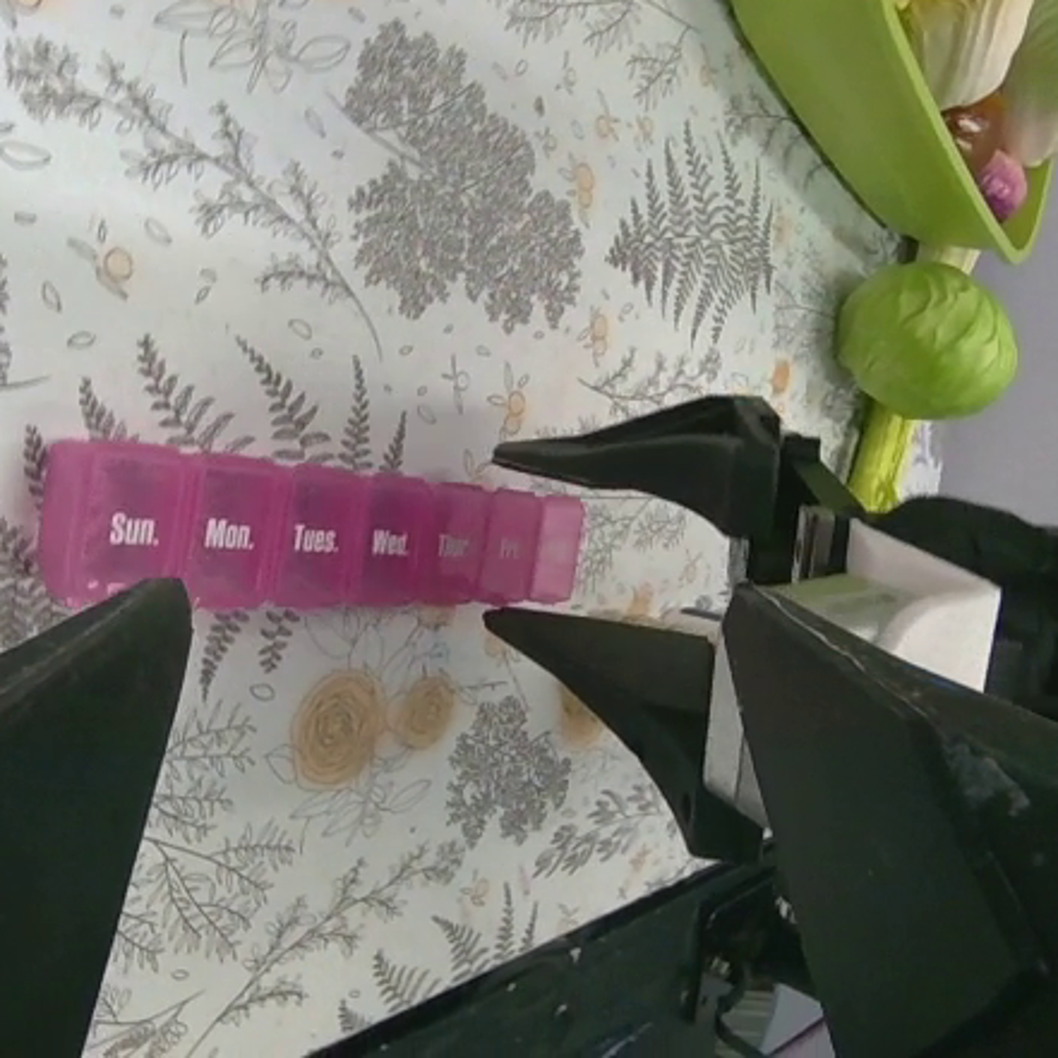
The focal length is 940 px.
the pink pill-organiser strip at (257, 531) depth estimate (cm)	24.6
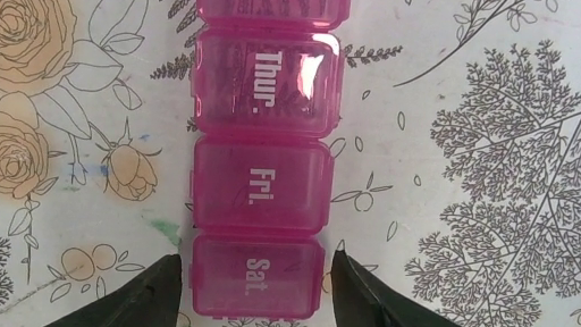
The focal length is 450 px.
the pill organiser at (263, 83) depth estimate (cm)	12.1
